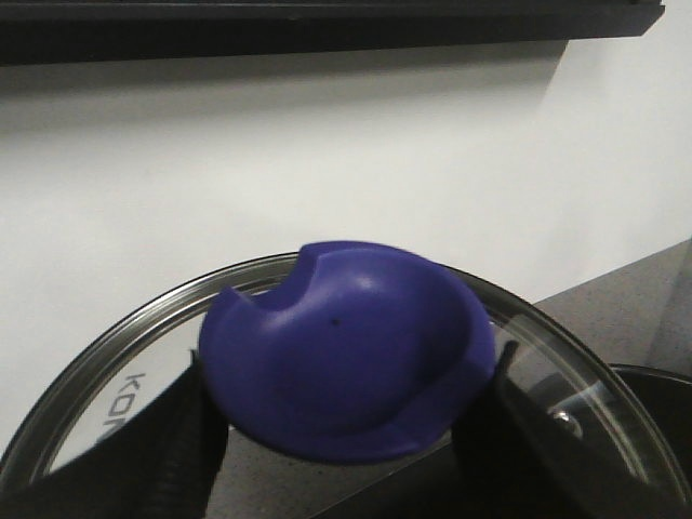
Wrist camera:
Behind pixel (175, 410), at a greater camera distance, sits pixel (278, 325), by 30 millimetres.
Behind pixel (416, 278), at a greater camera distance, sits pixel (556, 227), by 452 millimetres.
Behind pixel (52, 395), at a greater camera distance, sits pixel (666, 191), by 520 millimetres.
Pixel (175, 410) and pixel (278, 325) are 34 millimetres apart.
Judging by eye, pixel (45, 41) is 211 millimetres from the camera.
